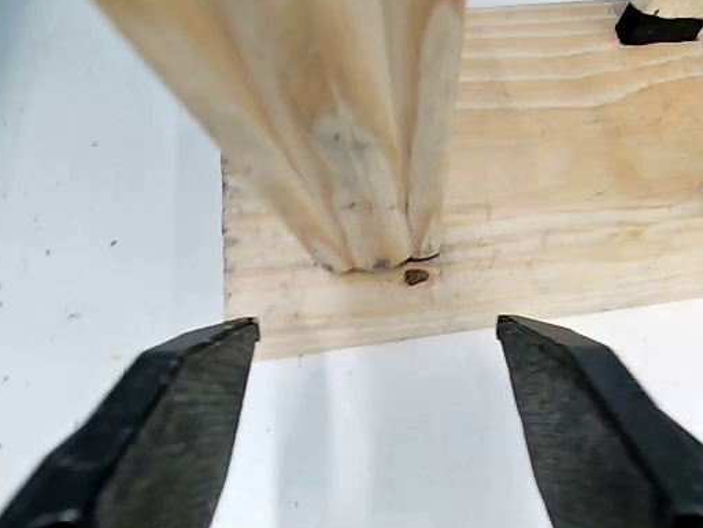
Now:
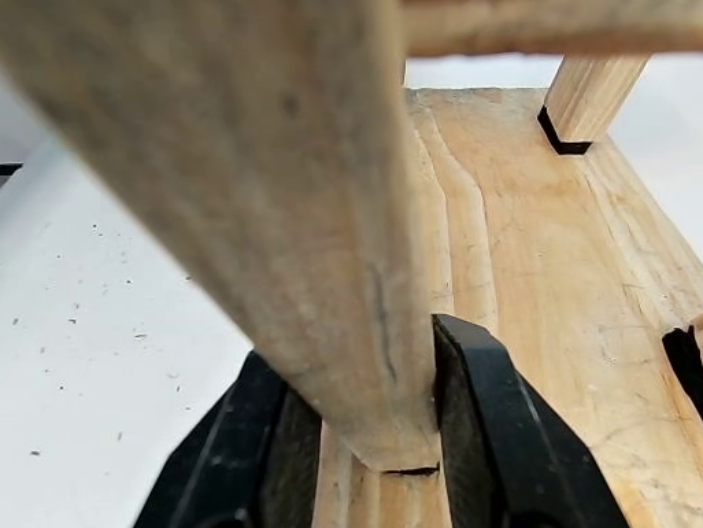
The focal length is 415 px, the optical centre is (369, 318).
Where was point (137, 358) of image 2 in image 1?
[90, 352]
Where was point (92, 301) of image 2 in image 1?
[27, 289]
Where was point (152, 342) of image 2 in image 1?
[102, 333]
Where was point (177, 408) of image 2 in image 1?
hidden
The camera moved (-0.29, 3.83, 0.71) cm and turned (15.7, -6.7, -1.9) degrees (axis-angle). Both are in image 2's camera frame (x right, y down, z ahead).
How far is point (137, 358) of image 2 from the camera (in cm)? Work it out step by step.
In image 1: (90, 352)
Lens distortion: small
Without the rotation = (90, 352) rotated by (-15.7, 6.7, 1.9) degrees = (140, 457)
Disparity in y = 457 - 358 = 99 px
Pixels from centre = 457 - 318 = 139 px
Depth = (focal length * move down - pixels from centre * move ahead) / disparity = (415 * 3.83 - 139 * 0.71) / 99 = (1589.45 - 98.69) / 99 = 1490.76 / 99 = 15.1 cm
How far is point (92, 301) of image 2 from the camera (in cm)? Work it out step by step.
In image 1: (27, 289)
Lens distortion: small
Without the rotation = (27, 289) rotated by (-15.7, 6.7, 1.9) degrees = (97, 392)
Disparity in y = 392 - 301 = 91 px
Pixels from centre = 392 - 318 = 74 px
Depth = (focal length * move down - pixels from centre * move ahead) / disparity = (415 * 3.83 - 74 * 0.71) / 91 = (1589.45 - 52.54) / 91 = 1536.91 / 91 = 16.9 cm
